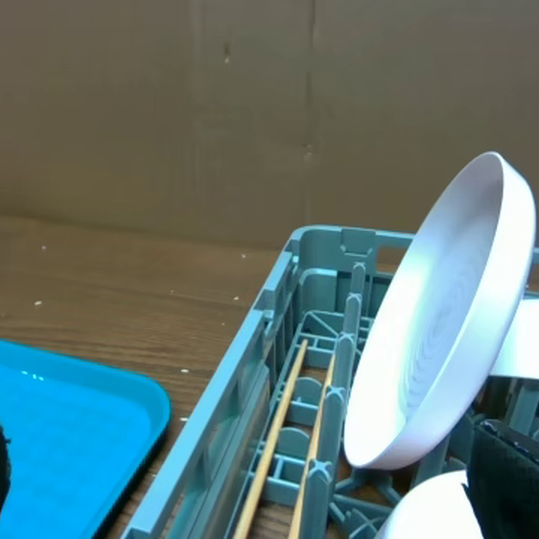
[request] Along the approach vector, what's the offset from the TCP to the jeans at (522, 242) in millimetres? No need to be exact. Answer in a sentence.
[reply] No jeans in view, so I can't say.
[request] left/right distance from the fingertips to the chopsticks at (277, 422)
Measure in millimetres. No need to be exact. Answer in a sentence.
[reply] To be in line with the chopsticks at (277, 422), the fingertips should slide 26 mm to the right.
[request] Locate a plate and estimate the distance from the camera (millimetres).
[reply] (443, 315), 290 mm
